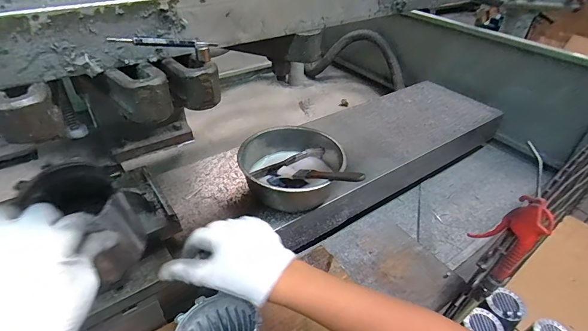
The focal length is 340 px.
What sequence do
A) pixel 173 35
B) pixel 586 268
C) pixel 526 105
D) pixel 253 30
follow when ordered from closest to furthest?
pixel 173 35
pixel 253 30
pixel 526 105
pixel 586 268

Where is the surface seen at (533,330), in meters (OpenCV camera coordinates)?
(0.541, 0.373, 0.762)

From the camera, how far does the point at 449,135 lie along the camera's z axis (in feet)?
2.711

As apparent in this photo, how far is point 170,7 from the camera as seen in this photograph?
225 millimetres

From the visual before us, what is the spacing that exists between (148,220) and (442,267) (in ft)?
1.558

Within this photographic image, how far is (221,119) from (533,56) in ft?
2.807

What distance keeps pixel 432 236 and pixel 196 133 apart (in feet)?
2.287

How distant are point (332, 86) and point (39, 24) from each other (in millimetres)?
1140

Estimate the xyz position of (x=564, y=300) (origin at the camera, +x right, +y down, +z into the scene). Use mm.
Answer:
(810, 403, 1009)

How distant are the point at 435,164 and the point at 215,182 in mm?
571

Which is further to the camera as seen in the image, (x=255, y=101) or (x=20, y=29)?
(x=255, y=101)

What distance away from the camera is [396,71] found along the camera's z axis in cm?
113.7

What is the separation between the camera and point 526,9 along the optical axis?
33.34 inches

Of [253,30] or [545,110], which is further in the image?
[545,110]

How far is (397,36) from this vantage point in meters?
1.128

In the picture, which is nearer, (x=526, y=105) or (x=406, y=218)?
(x=406, y=218)

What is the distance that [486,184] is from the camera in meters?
0.837

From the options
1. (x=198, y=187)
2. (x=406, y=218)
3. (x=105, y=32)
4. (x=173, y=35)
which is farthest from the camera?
(x=406, y=218)

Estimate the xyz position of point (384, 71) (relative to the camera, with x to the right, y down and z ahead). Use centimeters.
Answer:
(31.9, -32.9, 118.4)

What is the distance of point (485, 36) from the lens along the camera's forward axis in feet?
2.841

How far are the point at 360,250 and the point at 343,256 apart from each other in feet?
0.112

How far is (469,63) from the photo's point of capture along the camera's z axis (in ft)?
3.207

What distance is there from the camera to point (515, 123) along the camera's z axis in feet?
2.899
